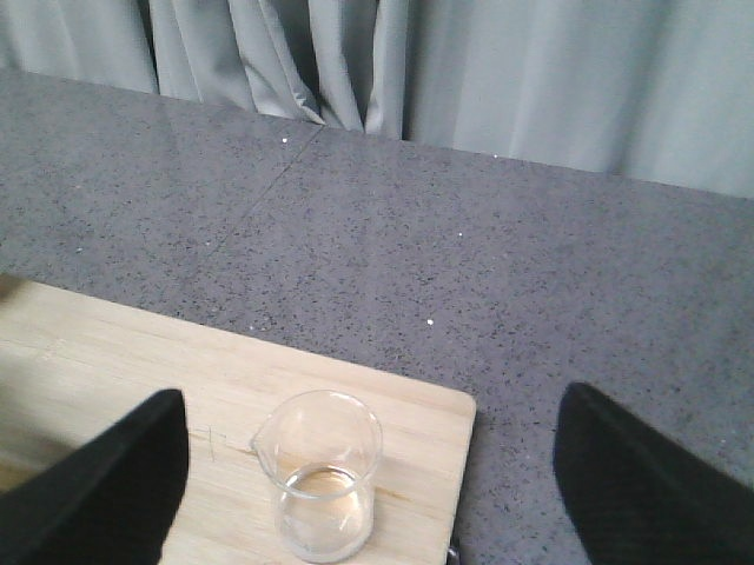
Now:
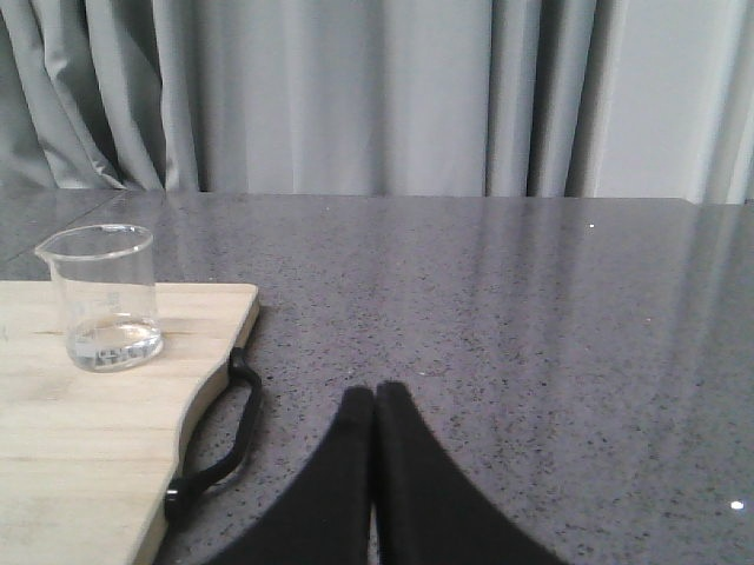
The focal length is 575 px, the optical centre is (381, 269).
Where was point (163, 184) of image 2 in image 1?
[363, 123]
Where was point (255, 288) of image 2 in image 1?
[473, 405]
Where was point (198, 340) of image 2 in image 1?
[411, 518]
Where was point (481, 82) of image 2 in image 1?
out of view
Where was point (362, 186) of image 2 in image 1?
[597, 162]
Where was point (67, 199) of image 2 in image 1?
[266, 137]
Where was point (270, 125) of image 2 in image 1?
[497, 70]
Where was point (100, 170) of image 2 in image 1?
[301, 102]
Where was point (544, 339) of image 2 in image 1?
out of view
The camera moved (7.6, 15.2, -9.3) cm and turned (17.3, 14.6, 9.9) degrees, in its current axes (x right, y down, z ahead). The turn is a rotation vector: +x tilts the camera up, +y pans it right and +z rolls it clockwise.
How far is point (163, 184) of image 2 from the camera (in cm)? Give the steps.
Match in image 1: (363, 123)
Lens distortion: small
Corrected for the turn = (363, 123) rotated by (-17.3, -14.6, -9.9) degrees = (204, 316)
Disparity in y = 316 - 184 = 132 px
Pixels from centre = 316 - 269 = 47 px
Depth = (focal length × move down - pixels from centre × move ahead) / disparity = (575 × 15.2 - 47 × (-9.3)) / 132 = (8740 - (-437.1)) / 132 = 9177.1 / 132 = 69.5 cm
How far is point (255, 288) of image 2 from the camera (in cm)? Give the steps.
Match in image 1: (473, 405)
Lens distortion: small
Corrected for the turn = (473, 405) rotated by (-17.3, -14.6, -9.9) degrees = (368, 598)
Disparity in y = 598 - 288 = 310 px
Pixels from centre = 598 - 269 = 329 px
Depth = (focal length × move down - pixels from centre × move ahead) / disparity = (575 × 15.2 - 329 × (-9.3)) / 310 = (8740 - (-3059.7)) / 310 = 11799.7 / 310 = 38.1 cm
